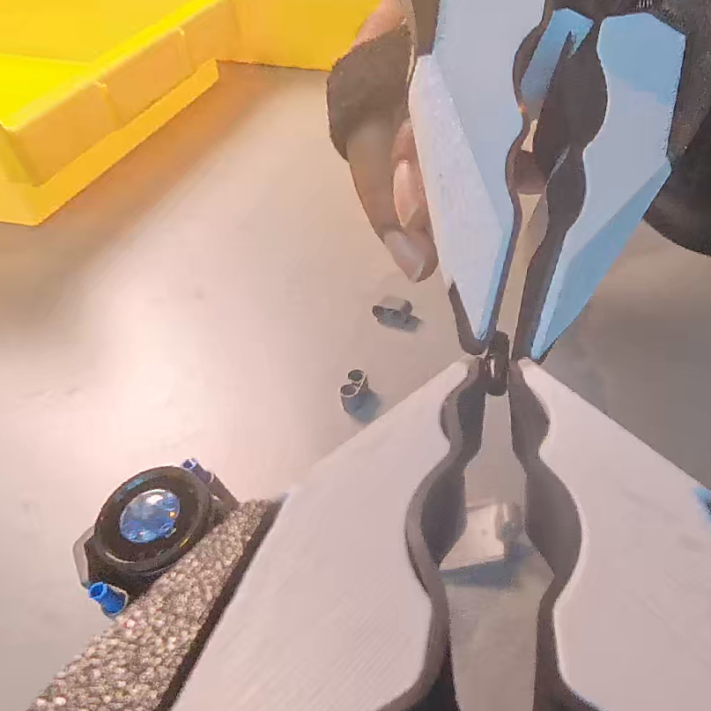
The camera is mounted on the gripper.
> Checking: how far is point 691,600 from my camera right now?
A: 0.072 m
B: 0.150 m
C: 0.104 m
A: 0.072 m
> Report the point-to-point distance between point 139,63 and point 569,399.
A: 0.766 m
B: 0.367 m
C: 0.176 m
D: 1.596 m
B: 0.367 m
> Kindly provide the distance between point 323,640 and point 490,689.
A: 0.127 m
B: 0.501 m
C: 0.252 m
A: 0.127 m
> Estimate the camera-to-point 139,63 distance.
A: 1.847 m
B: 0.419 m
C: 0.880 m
B: 0.419 m
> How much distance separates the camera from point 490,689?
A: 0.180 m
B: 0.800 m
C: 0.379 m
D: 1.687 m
A: 0.180 m
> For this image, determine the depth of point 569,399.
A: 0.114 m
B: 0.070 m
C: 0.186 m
A: 0.114 m
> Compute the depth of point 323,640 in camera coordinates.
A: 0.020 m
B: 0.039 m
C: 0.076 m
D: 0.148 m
C: 0.076 m
